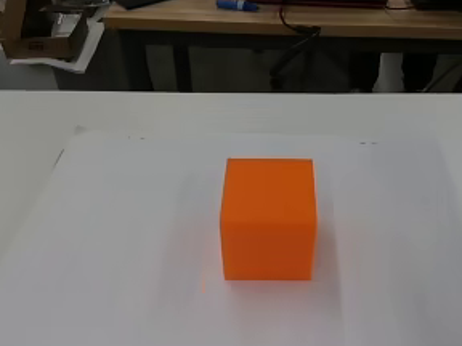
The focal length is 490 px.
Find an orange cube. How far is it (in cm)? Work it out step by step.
Position in the image: (268, 220)
Edges: (220, 219), (316, 219)
Span in pixels = 316 - 220 = 96 px
Real span: about 5.0 cm
Depth = focal length * real span / span in pixels = 490 * 5.0 / 96 = 25.5 cm
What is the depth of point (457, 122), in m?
0.667
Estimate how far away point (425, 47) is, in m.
1.182
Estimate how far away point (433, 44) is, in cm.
117.5
